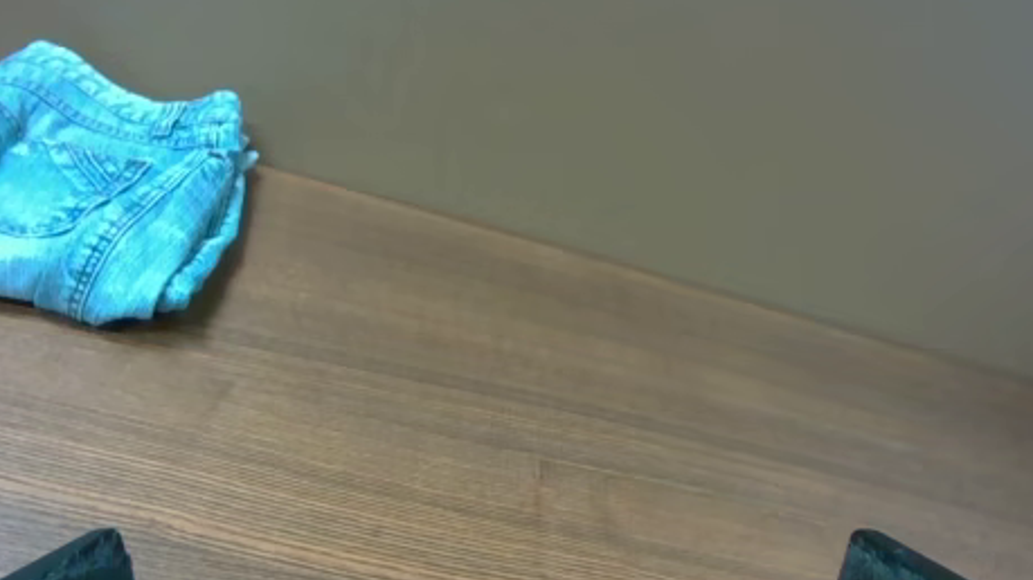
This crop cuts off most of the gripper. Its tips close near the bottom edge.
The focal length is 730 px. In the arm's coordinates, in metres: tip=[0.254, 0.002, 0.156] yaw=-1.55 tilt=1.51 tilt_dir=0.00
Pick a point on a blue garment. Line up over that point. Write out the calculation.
Blue garment: at (28, 185)
Going straight down, the gripper lands: below the picture
Offset right in the picture ≈ -0.239 m
Offset up in the picture ≈ 0.339 m
Picture right, in the arm's axes = (cos(yaw), sin(yaw)) = (cos(-1.55), sin(-1.55)) = (0.021, -1.000)
Picture up, in the arm's axes = (-sin(yaw), cos(yaw)) = (1.000, 0.021)
Move = offset right * picture right + offset up * picture up = -0.239 * (0.021, -1.000) + 0.339 * (1.000, 0.021) = (0.334, 0.246) m
Target = tip + move = (0.254, 0.002) + (0.334, 0.246) = (0.588, 0.248) m
Distance to move = sqrt(0.334^2 + 0.246^2) = 0.415 m
Lined up to begin with (within 0.02 m)? 0.415 >= 0.02, so no
